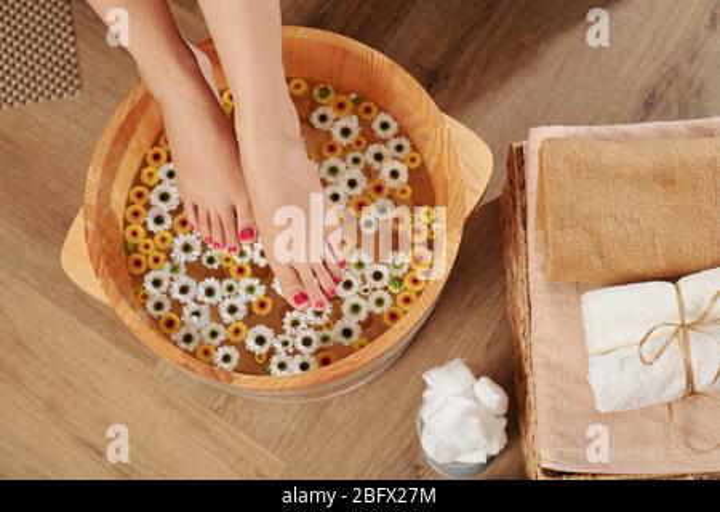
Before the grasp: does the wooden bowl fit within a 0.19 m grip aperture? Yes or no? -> no
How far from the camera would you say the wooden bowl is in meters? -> 1.43 m
